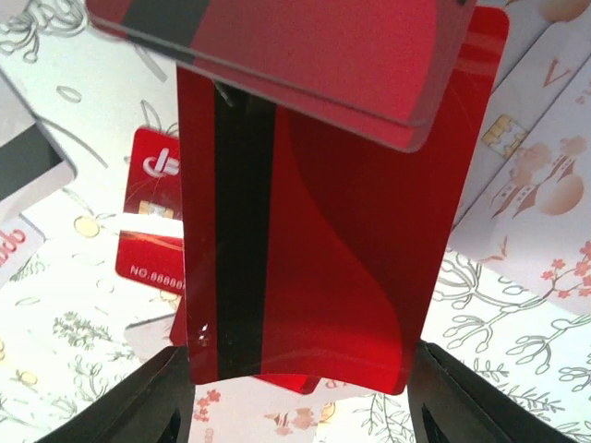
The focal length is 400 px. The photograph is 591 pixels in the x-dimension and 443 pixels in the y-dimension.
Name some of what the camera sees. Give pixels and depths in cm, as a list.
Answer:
- small red chip card (153, 171): 11.8 cm
- red credit card (319, 258): 8.0 cm

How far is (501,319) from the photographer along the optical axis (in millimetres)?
129

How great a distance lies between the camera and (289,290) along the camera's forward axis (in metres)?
0.084

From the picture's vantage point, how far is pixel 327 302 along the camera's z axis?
85 mm

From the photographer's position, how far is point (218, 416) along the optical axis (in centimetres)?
16.0

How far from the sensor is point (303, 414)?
6.12 inches

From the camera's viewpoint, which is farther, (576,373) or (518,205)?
(576,373)

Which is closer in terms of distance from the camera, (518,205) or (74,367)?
(518,205)

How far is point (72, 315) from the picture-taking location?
5.71 inches

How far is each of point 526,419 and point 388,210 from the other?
40mm

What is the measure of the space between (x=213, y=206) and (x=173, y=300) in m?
0.074

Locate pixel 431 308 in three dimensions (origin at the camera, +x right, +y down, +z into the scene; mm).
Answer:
(45, 29, 130)

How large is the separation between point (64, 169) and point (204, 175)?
72 millimetres

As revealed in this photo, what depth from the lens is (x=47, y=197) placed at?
0.410ft

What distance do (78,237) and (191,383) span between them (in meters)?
0.069

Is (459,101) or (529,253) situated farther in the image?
(529,253)

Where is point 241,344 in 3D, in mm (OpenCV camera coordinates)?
(-12, 28, 90)

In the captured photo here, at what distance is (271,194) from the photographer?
7.5 centimetres
